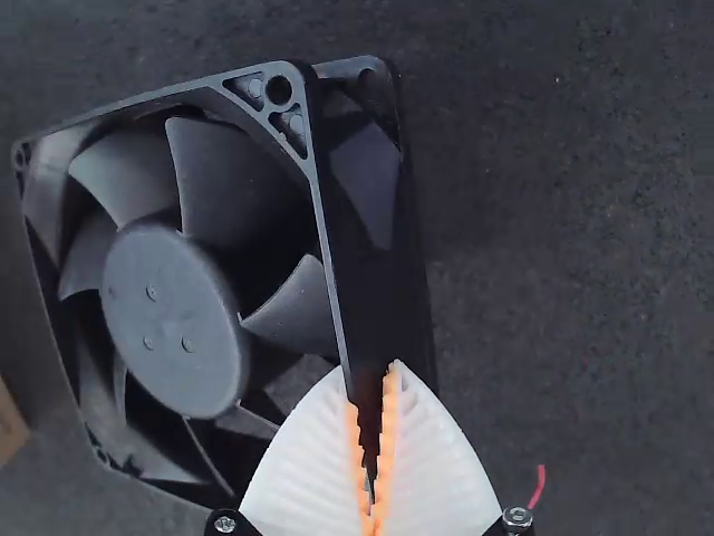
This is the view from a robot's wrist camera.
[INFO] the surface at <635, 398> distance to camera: 0.190 meters
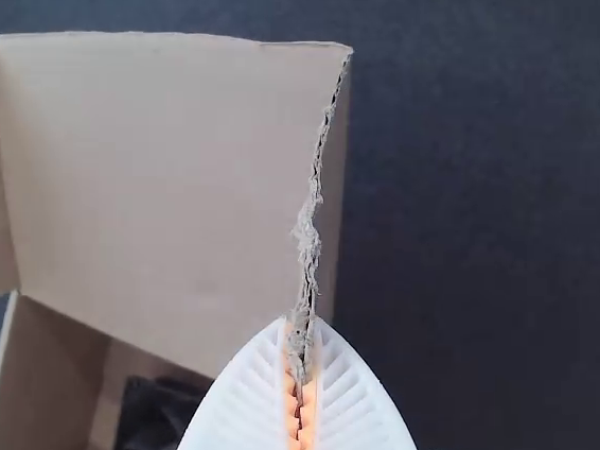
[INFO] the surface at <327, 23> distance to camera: 0.349 meters
